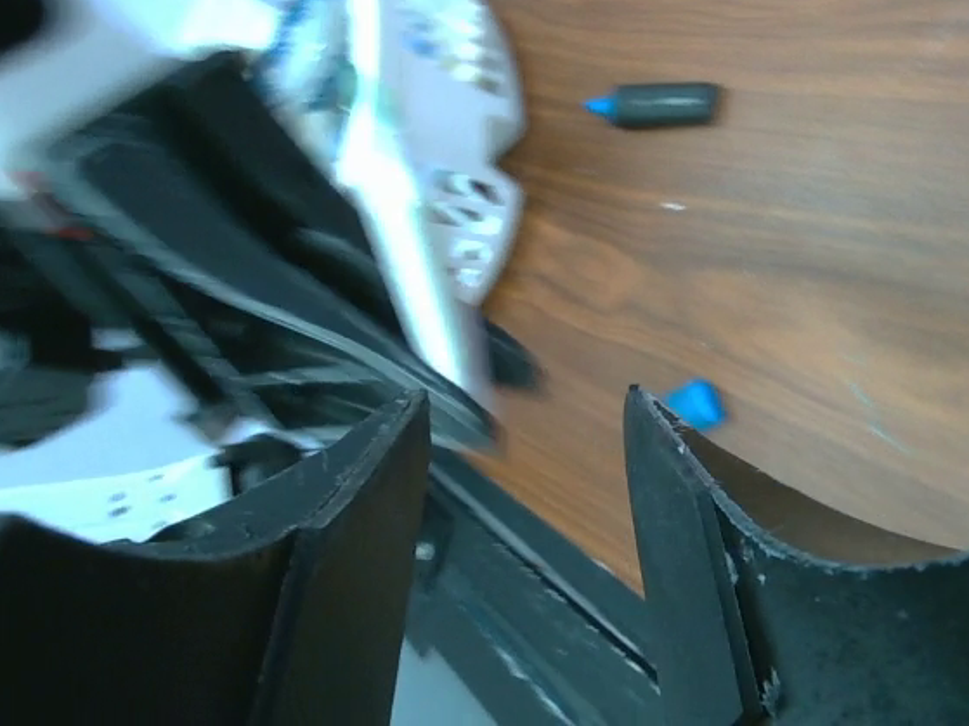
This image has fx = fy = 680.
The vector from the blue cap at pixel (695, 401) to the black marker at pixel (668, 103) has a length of 18 centimeters.
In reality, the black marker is 3 centimeters wide.
